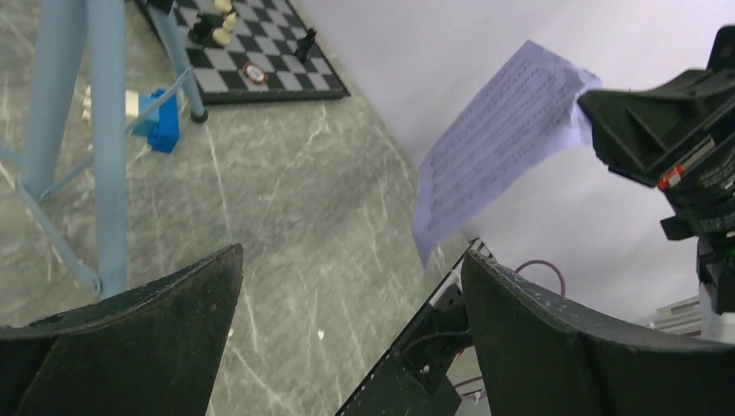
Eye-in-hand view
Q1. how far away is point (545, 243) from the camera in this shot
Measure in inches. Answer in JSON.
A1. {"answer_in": 28.7}

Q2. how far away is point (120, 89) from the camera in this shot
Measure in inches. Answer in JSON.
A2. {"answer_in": 6.7}

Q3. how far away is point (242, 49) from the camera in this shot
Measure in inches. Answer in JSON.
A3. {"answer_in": 21.9}

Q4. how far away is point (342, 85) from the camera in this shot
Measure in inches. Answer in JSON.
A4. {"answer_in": 27.7}

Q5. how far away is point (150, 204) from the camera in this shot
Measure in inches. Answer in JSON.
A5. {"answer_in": 14.7}

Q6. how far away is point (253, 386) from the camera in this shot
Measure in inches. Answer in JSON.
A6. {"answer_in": 13.9}

